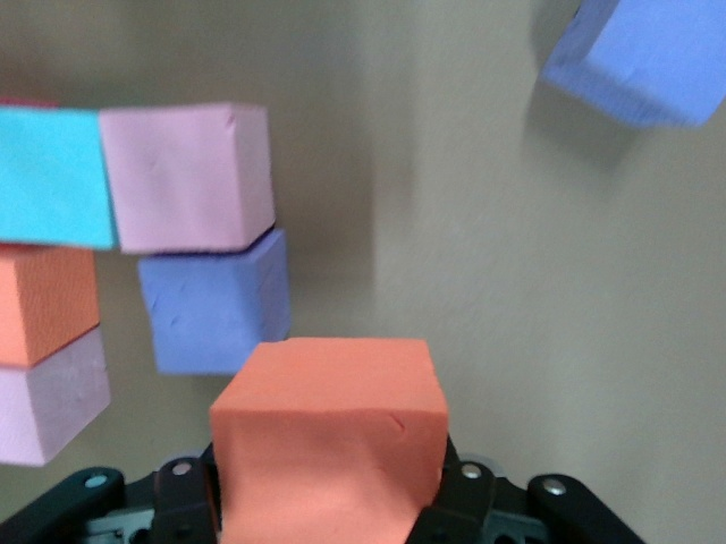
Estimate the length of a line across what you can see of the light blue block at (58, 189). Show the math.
True span ~ 6.0 cm
Endpoints: (58, 110), (58, 243)
Apparent span = 243 - 110 = 133 px
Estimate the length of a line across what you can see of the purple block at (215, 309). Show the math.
True span ~ 7.8 cm
Endpoints: (150, 322), (290, 295)
Apparent span = sqrt((290 - 150)**2 + (322 - 295)**2) = 143 px
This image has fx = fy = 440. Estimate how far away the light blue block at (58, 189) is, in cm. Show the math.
Depth = focal length * true span / apparent span = 440 * 6.0 / 133 = 19.8 cm
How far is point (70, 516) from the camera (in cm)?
9.3
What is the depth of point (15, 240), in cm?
22.9
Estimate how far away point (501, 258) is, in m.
0.26
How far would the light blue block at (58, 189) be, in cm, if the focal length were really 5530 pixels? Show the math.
Depth = focal length * true span / apparent span = 5530 * 6.0 / 133 = 249.5 cm
